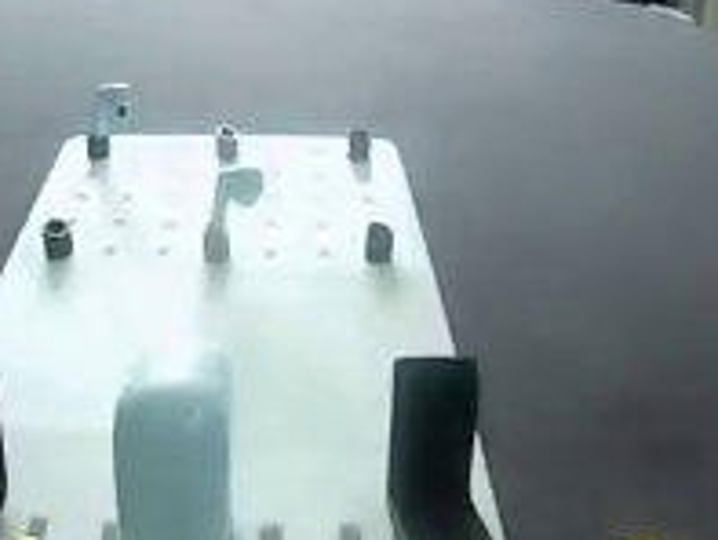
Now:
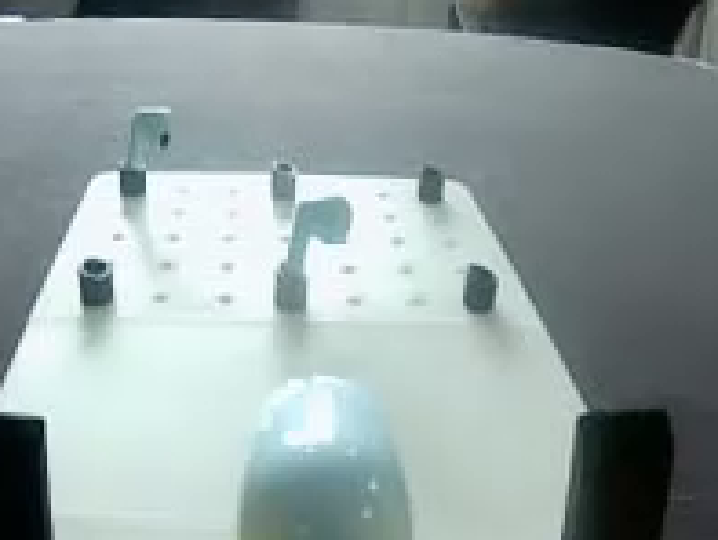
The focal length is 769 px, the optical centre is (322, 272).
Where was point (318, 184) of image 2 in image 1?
[261, 144]
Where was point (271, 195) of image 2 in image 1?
[216, 156]
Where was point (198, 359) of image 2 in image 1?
[134, 303]
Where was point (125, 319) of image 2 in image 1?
[81, 269]
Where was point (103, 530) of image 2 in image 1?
[51, 437]
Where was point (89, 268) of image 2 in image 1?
[51, 227]
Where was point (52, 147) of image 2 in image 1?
[35, 109]
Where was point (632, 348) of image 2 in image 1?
[518, 297]
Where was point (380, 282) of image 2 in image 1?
[296, 236]
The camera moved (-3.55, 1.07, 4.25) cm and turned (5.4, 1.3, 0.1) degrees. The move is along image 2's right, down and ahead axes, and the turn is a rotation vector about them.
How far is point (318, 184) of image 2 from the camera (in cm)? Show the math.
In image 1: (261, 144)
Lens distortion: small
Without the rotation = (261, 144) rotated by (-5.4, -1.3, -0.1) degrees = (244, 217)
Shift in x = 244 - 318 = -74 px
Pixels from centre = 244 - 322 = -78 px
Depth = (focal length · move right - pixels from centre · move ahead) / shift = (769 · (-3.55) - (-78) · 4.25) / (-74) = (-2729.95 - (-331.5)) / (-74) = -2398.45 / (-74) = 32.4 cm
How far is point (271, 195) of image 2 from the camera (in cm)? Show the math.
In image 1: (216, 156)
Lens distortion: small
Without the rotation = (216, 156) rotated by (-5.4, -1.3, -0.1) degrees = (199, 229)
Shift in x = 199 - 271 = -72 px
Pixels from centre = 199 - 322 = -123 px
Depth = (focal length · move right - pixels from centre · move ahead) / shift = (769 · (-3.55) - (-123) · 4.25) / (-72) = (-2729.95 - (-522.75)) / (-72) = -2207.2 / (-72) = 30.7 cm
